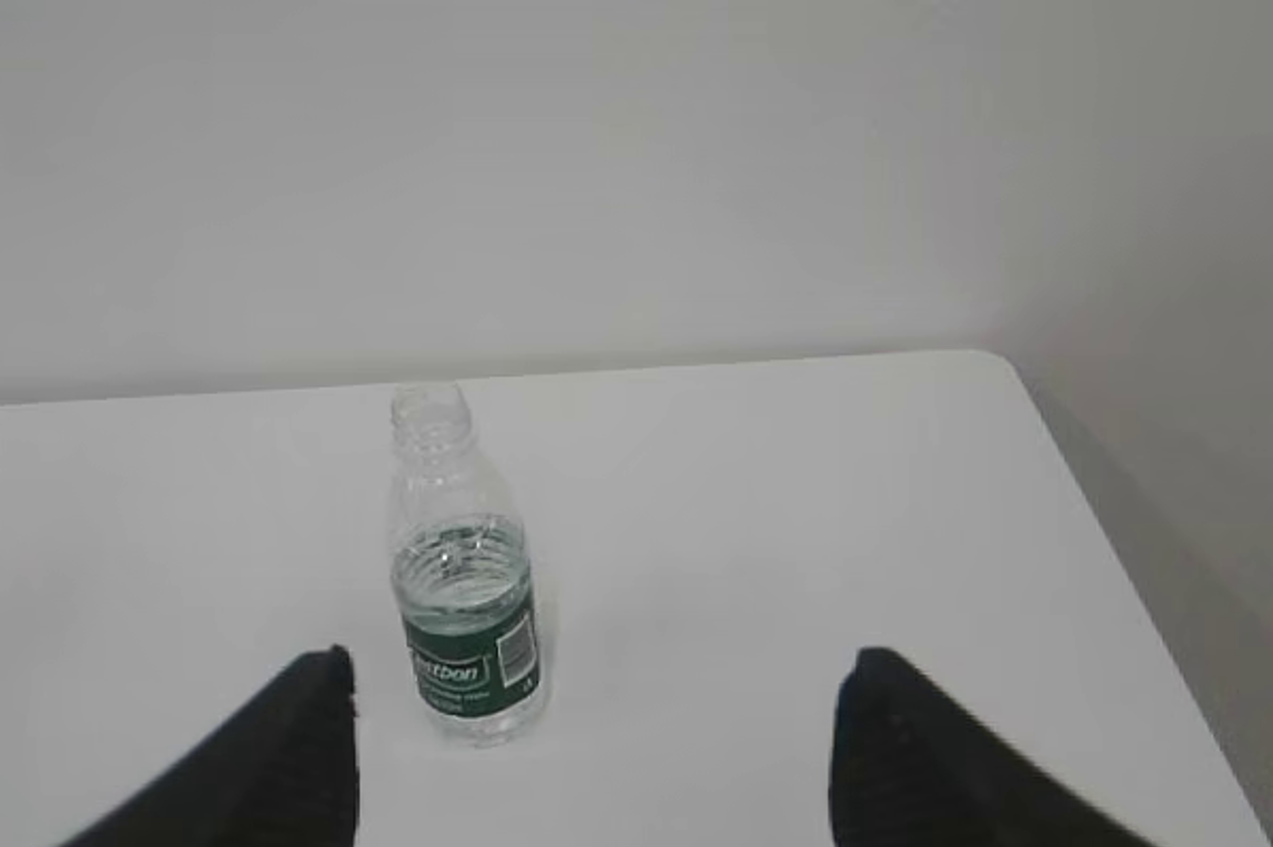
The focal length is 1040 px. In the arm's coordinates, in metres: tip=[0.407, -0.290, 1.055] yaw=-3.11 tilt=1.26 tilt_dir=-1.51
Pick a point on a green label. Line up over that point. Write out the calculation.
Green label: pixel (480, 671)
Where the gripper would land: below the picture
Offset right in the picture ≈ -0.059 m
Offset up in the picture ≈ 0.199 m
Picture right, in the arm's axes = (cos(yaw), sin(yaw)) = (cos(-3.11), sin(-3.11)) = (-1.000, -0.032)
Picture up, in the arm's axes = (-sin(yaw), cos(yaw)) = (0.032, -1.000)
Move = offset right × picture right + offset up × picture up = -0.059 × (-1.000, -0.032) + 0.199 × (0.032, -1.000) = (0.065, -0.197) m
Goal = tip + move = (0.407, -0.290) + (0.065, -0.197) = (0.472, -0.487) m
Distance to move = √(0.065² + (-0.197)²) = 0.207 m
Lined up before moving (within 0.02 m)? 0.207 ≥ 0.02, so no
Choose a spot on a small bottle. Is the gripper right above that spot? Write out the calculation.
Small bottle: pixel (456, 533)
Where the gripper would land: below the picture
Offset right in the picture ≈ -0.062 m
Offset up in the picture ≈ 0.222 m
Picture right, in the arm's axes = (cos(yaw), sin(yaw)) = (cos(-3.11), sin(-3.11)) = (-1.000, -0.032)
Picture up, in the arm's axes = (-sin(yaw), cos(yaw)) = (0.032, -1.000)
Move = offset right × picture right + offset up × picture up = -0.062 × (-1.000, -0.032) + 0.222 × (0.032, -1.000) = (0.069, -0.220) m
Goal = tip + move = (0.407, -0.290) + (0.069, -0.220) = (0.476, -0.510) m
Distance to move = √(0.069² + (-0.220)²) = 0.231 m
Lined up (within 0.02 m)? 0.231 ≥ 0.02, so no
